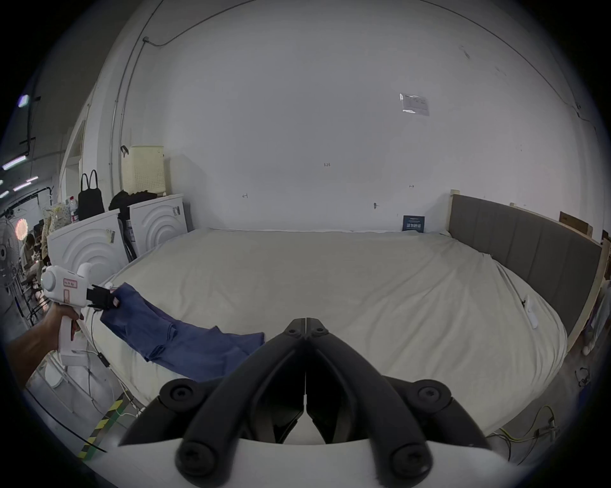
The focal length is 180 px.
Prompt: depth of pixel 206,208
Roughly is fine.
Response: 1.5 m

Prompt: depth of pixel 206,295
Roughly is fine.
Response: 0.5 m

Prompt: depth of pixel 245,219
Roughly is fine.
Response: 1.4 m

